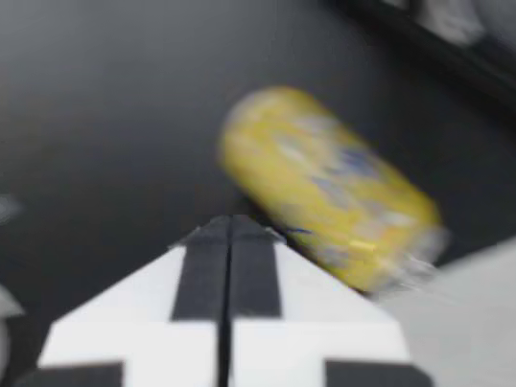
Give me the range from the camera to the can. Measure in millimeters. 314
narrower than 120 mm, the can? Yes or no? yes
